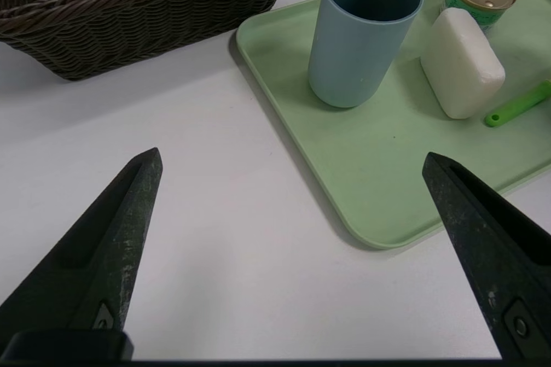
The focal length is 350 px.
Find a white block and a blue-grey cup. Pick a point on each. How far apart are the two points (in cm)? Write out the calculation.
White block: pixel (464, 72), depth ≈ 28.8 cm
Blue-grey cup: pixel (372, 1), depth ≈ 28.6 cm
Offset across the image ≈ 9.6 cm
Depth offset = 28.8 - 28.6 = 0.2 cm
Distance = sqrt(offset across the image^2 + depth offset^2) = sqrt(9.6^2 + 0.2^2) = 9.6 cm
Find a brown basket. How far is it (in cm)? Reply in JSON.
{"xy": [92, 21], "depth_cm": 26.6}
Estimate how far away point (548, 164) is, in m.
0.311
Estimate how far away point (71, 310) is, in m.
0.063
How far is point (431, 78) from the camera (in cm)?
33.5
